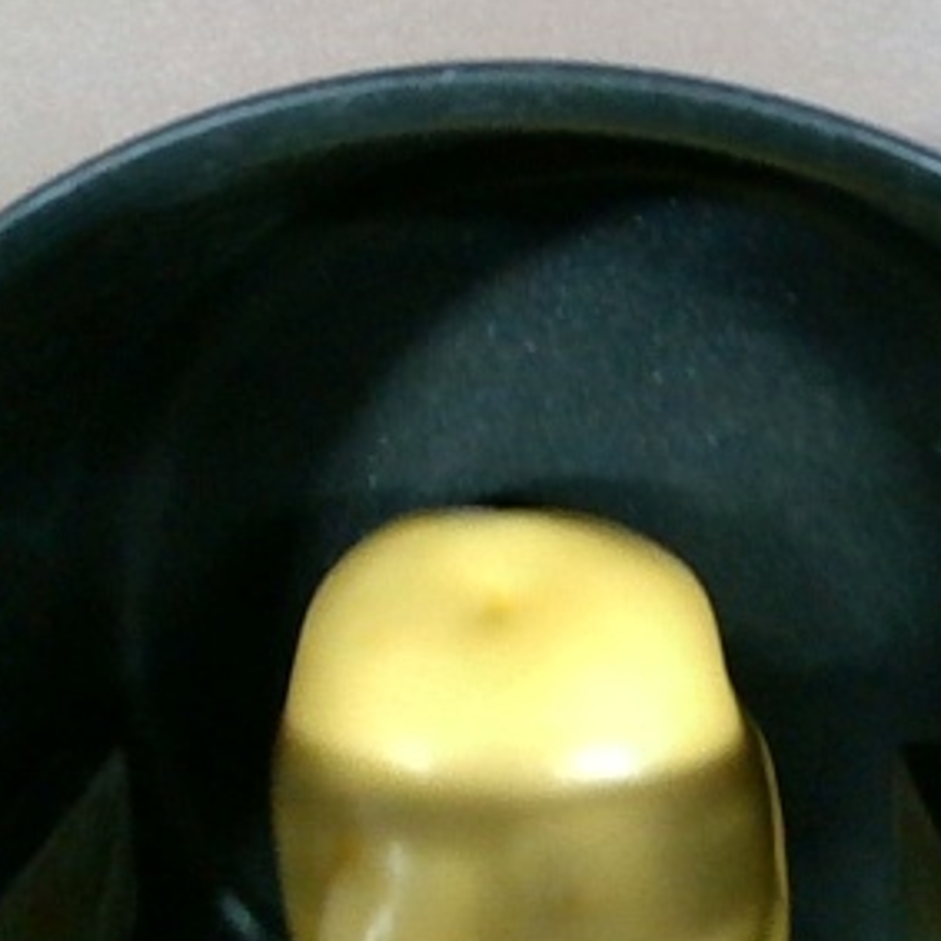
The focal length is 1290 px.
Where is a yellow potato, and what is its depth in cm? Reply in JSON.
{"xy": [523, 793], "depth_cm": 15.0}
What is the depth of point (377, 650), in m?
0.156
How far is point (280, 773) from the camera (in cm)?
16.2
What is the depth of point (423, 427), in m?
0.192
